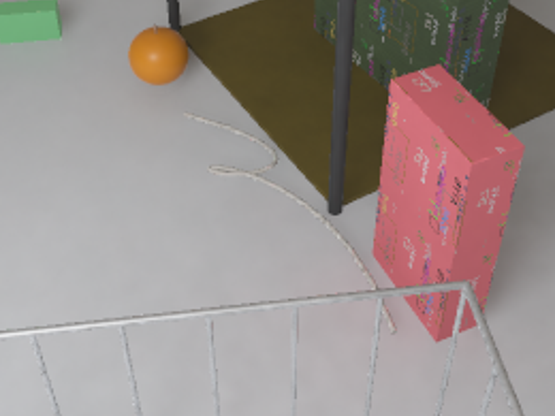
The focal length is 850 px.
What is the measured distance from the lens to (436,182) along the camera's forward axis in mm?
566

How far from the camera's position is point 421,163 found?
1.888ft

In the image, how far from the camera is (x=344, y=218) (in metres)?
0.736

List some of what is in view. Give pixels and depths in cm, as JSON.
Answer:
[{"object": "block", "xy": [28, 20], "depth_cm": 89.5}, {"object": "box", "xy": [423, 3], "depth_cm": 73.5}]

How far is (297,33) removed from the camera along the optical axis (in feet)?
2.996

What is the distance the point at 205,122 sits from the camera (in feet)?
2.687

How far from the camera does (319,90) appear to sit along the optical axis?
2.772 feet

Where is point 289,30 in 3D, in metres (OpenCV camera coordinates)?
(0.013, -0.195, 0.916)

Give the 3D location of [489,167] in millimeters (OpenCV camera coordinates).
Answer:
(130, -26, 528)

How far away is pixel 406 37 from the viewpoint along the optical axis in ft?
2.553

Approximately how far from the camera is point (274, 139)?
2.622 feet
